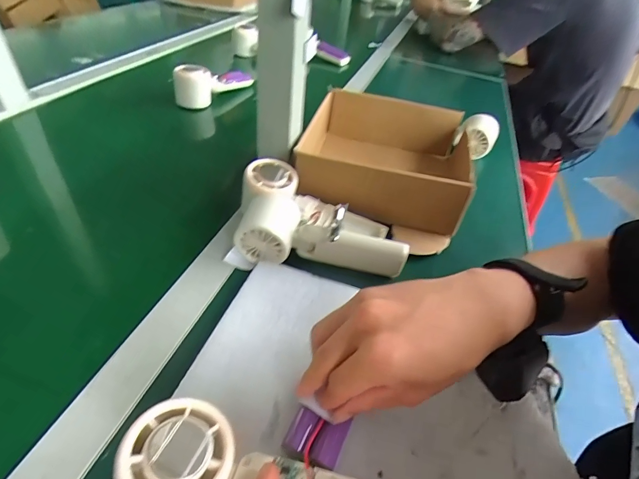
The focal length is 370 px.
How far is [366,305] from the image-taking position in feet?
0.69

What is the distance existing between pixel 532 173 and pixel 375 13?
3.130ft

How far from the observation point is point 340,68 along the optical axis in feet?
2.96

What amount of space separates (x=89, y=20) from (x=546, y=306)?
1.62 metres

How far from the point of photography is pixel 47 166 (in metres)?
0.63

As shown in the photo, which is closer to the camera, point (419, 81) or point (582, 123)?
point (419, 81)

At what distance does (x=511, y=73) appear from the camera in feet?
4.28

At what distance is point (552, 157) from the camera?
123.7 centimetres

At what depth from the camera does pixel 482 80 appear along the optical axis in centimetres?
100.4

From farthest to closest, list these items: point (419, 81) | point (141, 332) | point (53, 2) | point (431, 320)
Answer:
point (53, 2) → point (419, 81) → point (141, 332) → point (431, 320)

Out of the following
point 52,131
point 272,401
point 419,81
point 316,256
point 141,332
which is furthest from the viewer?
point 419,81

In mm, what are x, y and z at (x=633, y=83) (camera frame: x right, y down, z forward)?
(1039, -514, 1224)

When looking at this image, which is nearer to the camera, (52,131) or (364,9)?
(52,131)

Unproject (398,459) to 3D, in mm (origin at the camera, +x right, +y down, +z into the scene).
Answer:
(53, 149, 250)

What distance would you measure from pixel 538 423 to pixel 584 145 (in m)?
1.23

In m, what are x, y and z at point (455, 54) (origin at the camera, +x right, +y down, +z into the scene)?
(0.400, -0.543, 1.088)

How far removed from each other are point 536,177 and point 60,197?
4.610ft

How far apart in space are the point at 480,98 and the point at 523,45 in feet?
0.91

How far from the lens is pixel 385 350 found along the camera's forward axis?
0.637 ft

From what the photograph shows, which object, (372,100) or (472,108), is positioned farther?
(472,108)

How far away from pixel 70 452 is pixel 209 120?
1.824 feet

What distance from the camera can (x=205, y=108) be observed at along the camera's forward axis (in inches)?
24.99

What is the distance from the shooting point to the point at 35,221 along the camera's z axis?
65.0 cm
